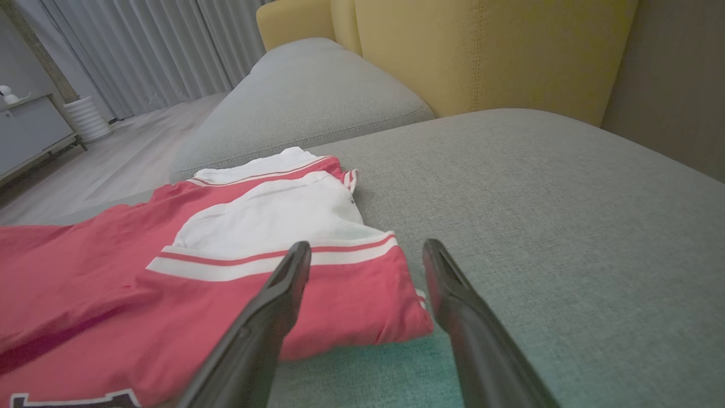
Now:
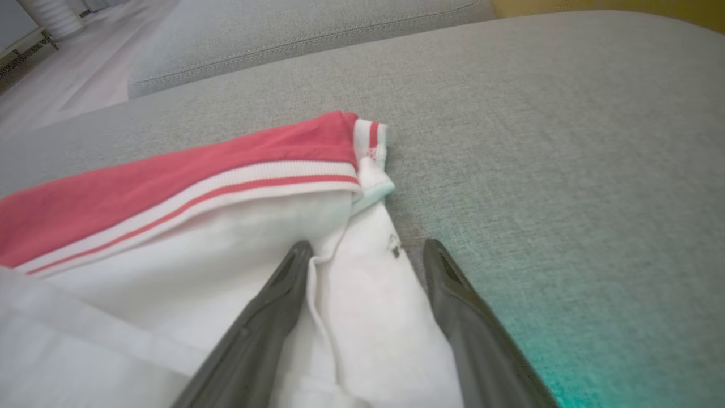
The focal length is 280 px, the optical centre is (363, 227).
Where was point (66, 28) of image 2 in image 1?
[96, 132]
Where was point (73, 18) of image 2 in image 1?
[103, 125]
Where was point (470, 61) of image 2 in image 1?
[396, 147]
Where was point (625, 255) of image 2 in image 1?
[448, 222]
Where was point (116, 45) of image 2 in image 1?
[140, 146]
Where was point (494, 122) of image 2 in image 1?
[400, 175]
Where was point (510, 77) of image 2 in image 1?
[414, 154]
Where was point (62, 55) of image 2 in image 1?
[90, 155]
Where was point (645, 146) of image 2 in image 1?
[473, 179]
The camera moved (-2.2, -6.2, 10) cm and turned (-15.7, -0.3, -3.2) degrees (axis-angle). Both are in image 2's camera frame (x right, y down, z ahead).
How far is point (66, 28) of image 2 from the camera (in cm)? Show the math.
Same point in image 1: (96, 132)
Lens distortion: too large to triangulate
Estimated depth ≈ 207.0 cm
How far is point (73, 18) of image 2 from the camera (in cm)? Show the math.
Same point in image 1: (103, 125)
Lens distortion: too large to triangulate
Estimated depth ≈ 211.4 cm
